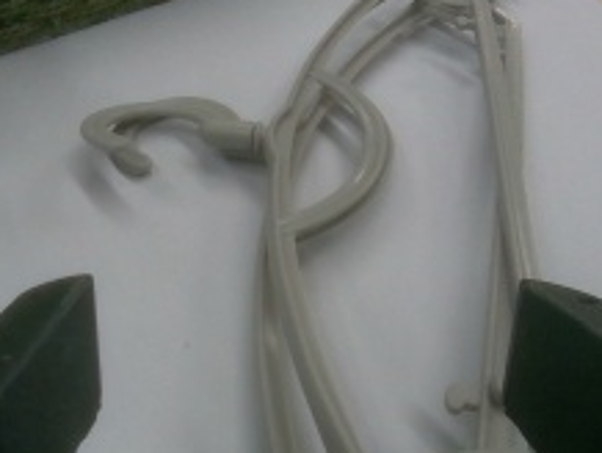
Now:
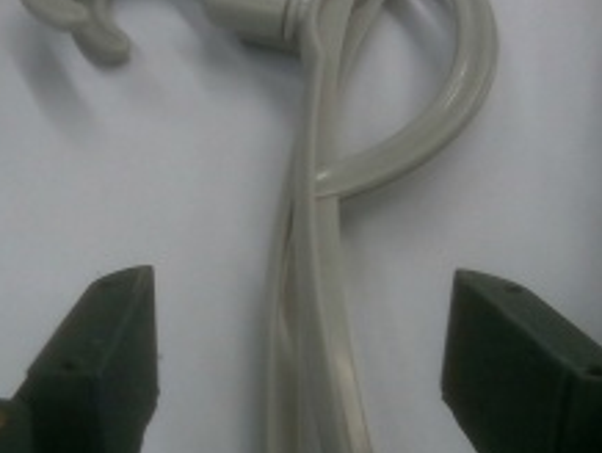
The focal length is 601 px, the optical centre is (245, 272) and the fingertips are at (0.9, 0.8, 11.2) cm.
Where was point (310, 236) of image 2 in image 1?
[279, 259]
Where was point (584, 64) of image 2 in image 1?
[453, 158]
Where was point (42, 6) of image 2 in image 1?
[97, 137]
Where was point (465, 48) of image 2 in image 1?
[370, 143]
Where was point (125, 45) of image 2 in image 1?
[147, 163]
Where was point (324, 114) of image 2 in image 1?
[282, 191]
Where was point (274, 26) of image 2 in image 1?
[246, 143]
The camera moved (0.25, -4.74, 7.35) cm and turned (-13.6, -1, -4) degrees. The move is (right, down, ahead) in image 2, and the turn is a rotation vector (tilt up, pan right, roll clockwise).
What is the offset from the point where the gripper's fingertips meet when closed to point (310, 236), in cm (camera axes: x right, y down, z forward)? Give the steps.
Same point in image 1: (279, 259)
Lens distortion: small
With the camera's turn undone = (279, 259) rotated by (13.6, 1, 4) degrees = (297, 116)
Shift in y = 116 - 236 = -120 px
Pixels from centre = 116 - 272 = -156 px
Depth = (focal length × move down - pixels from centre × move ahead) / shift = (601 × (-4.74) - (-156) × 7.35) / (-120) = (-2848.74 - (-1146.6)) / (-120) = -1702.14 / (-120) = 14.2 cm
Right of the camera = (x - centre x) × depth / focal length = (310 - 245) × 14.2 / 601 = 1.5 cm
Down from the camera = (y - centre y) × depth / focal length = (236 - 272) × 14.2 / 601 = -0.9 cm
From the fingertips = (right, down, depth) - fingertips = (1.5, -0.9, 14.2) - (0.9, 0.8, 11.2) = (0.6, -1.7, 3.0) cm
If I closed now, would that point be between the fingertips? no
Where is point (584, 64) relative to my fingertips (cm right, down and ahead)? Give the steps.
Same point in image 1: (453, 158)
Lens distortion: small
With the camera's turn undone = (453, 158) rotated by (13.6, 1, 4) degrees = (494, 16)
Shift in x = 494 - 584 = -90 px
Pixels from centre = 494 - 245 = 249 px
Depth = (focal length × move right - pixels from centre × move ahead) / shift = (601 × 0.25 - 249 × 7.35) / (-90) = (150.25 - 1830.15) / (-90) = -1679.9 / (-90) = 18.7 cm
Right of the camera = (x - centre x) × depth / focal length = (584 - 245) × 18.7 / 601 = 10.5 cm
Down from the camera = (y - centre y) × depth / focal length = (64 - 272) × 18.7 / 601 = -6.5 cm
From the fingertips = (right, down, depth) - fingertips = (10.5, -6.5, 18.7) - (0.9, 0.8, 11.2) = (9.6, -7.3, 7.5) cm
If I closed now, would that point be between the fingertips? no
